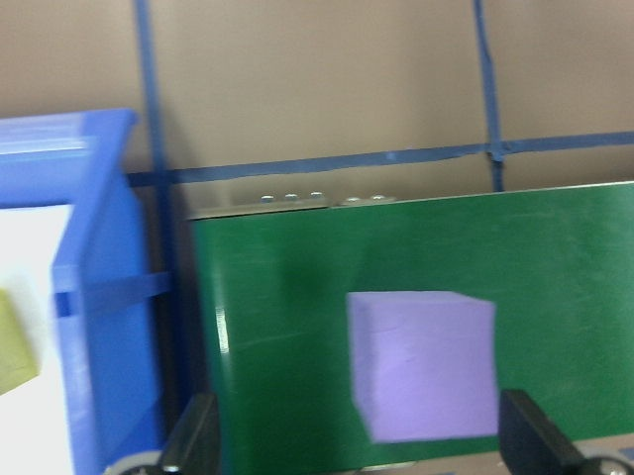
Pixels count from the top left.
The surface at (127, 161) lies at a distance from the surface at (198, 458) of about 10.9 inches.
Measured from the camera, the surface at (198, 458) is 4.7 inches away.
The surface at (616, 70) is at a depth of 13.4 inches.
The real-world distance between the surface at (241, 277) and the surface at (616, 70) is approximately 12.3 inches.
The surface at (133, 83) sits 13.7 inches from the camera.
The straight-line distance between the surface at (504, 47) and the surface at (185, 453) is 13.6 inches.
